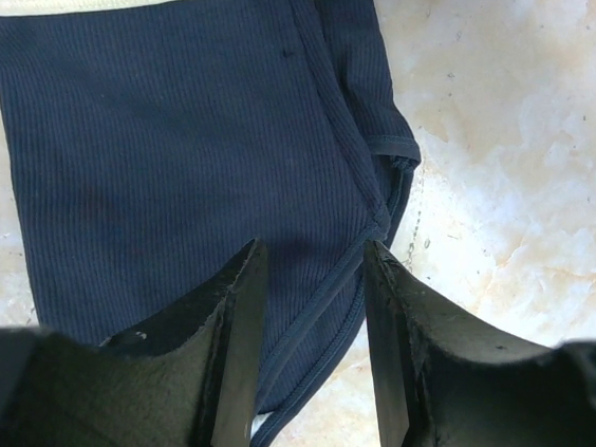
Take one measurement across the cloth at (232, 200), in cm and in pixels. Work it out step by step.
Physical span ~ 15.8 cm
Edge pixels: (24, 242), (416, 164)
Span in the image = sqrt((416 - 24)**2 + (242 - 164)**2) = 400 px
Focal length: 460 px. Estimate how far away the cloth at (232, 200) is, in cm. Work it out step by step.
Depth = focal length * physical span / span in the image = 460 * 15.8 / 400 = 18.2 cm
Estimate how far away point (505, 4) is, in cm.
21.0
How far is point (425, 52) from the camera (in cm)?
20.6
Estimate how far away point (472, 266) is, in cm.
21.7
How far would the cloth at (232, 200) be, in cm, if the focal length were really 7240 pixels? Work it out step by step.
Depth = focal length * physical span / span in the image = 7240 * 15.8 / 400 = 286.0 cm
